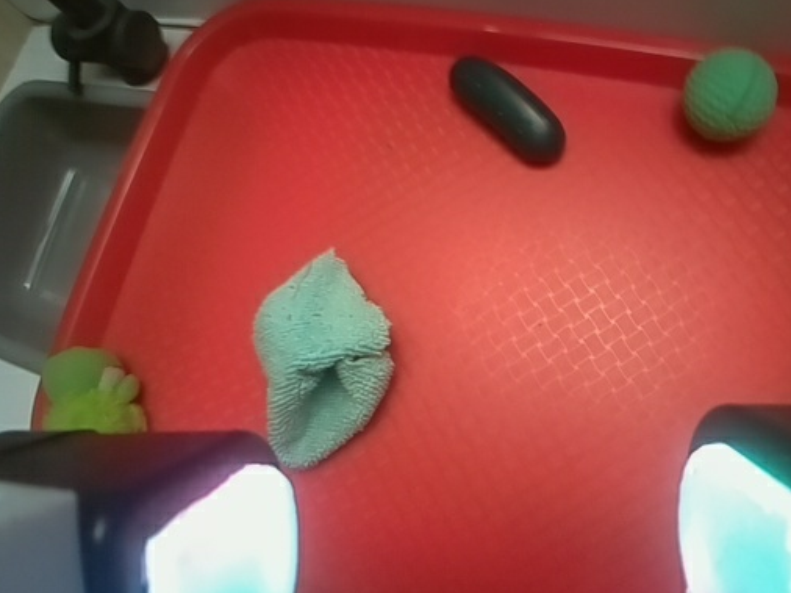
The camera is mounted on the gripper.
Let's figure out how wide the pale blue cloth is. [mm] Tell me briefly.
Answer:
About 58 mm.
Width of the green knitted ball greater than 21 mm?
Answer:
yes
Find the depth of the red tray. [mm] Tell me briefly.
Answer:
It's about 234 mm away.
